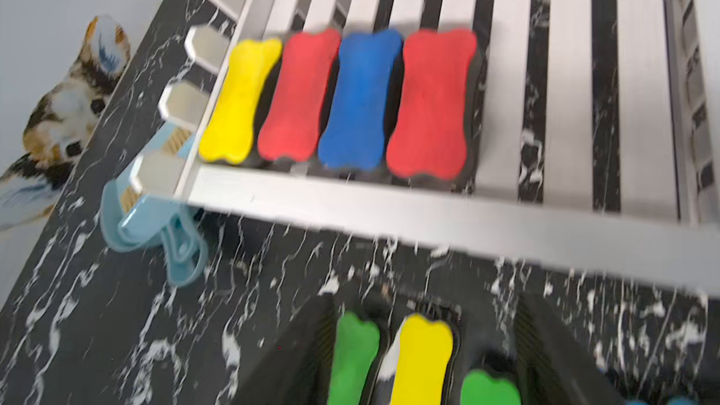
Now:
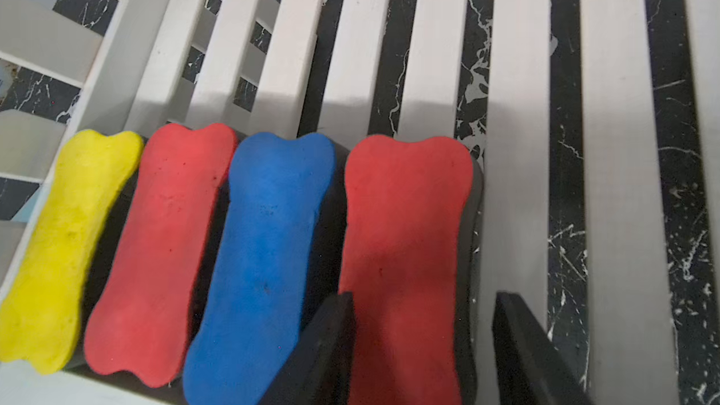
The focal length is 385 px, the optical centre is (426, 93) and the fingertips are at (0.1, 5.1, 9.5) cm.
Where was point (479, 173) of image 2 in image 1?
[483, 56]
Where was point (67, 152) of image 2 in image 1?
[234, 52]
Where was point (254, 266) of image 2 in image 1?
[355, 95]
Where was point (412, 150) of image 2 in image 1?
[443, 36]
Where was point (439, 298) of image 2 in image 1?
[455, 106]
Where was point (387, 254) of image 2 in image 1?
[427, 87]
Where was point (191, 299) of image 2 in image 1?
[319, 116]
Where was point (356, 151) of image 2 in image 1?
[411, 39]
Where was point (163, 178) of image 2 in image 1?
[298, 59]
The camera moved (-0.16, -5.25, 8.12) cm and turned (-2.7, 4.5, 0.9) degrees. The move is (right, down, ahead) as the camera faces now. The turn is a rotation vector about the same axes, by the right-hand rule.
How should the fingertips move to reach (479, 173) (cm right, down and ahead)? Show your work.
In image 1: (483, 56)
Lens distortion: small
Corrected for the turn = (483, 56) rotated by (2.7, -4.5, -0.9) degrees = (452, 37)
Disparity in y = 37 - 173 = -136 px
Pixels from centre = 37 - 93 = -56 px
Depth = (focal length × move down - pixels from centre × move ahead) / disparity = (385 × (-5.25) - (-56) × 8.12) / (-136) = (-2021.25 - (-454.72)) / (-136) = -1566.53 / (-136) = 11.5 cm
Right of the camera ≈ 1.6 cm
Down from the camera ≈ 2.2 cm
From the fingertips = (right, down, depth) - fingertips = (1.6, 2.2, 11.5) - (0.1, 5.1, 9.5) = (1.5, -2.9, 2.0) cm
Between the fingers? no
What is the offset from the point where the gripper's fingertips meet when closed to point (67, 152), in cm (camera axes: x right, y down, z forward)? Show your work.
In image 1: (234, 52)
Lens distortion: small
Corrected for the turn = (234, 52) rotated by (2.7, -4.5, -0.9) degrees = (192, 35)
Disparity in x = 192 - 67 = 125 px
Pixels from centre = 192 - 426 = -234 px
Depth = (focal length × move right - pixels from centre × move ahead) / disparity = (385 × (-0.16) - (-234) × 8.12) / 125 = (-61.6 - (-1900.08)) / 125 = 1838.48 / 125 = 14.7 cm
Right of the camera ≈ -13.7 cm
Down from the camera ≈ 2.1 cm
From the fingertips = (right, down, depth) - fingertips = (-13.7, 2.1, 14.7) - (0.1, 5.1, 9.5) = (-13.8, -3.0, 5.2) cm
Between the fingers? no
